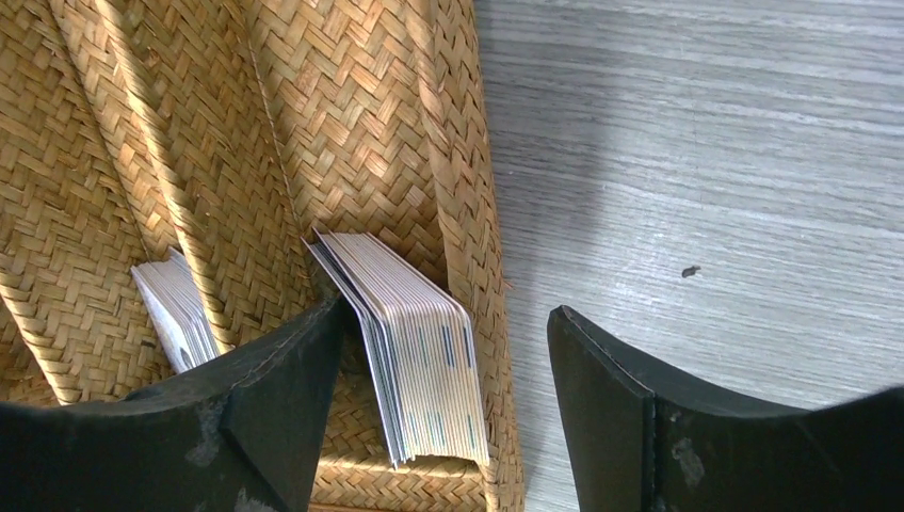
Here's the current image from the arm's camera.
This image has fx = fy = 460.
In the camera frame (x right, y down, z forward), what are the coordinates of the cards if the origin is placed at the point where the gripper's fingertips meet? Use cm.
-0.7, 1.4, -1.5
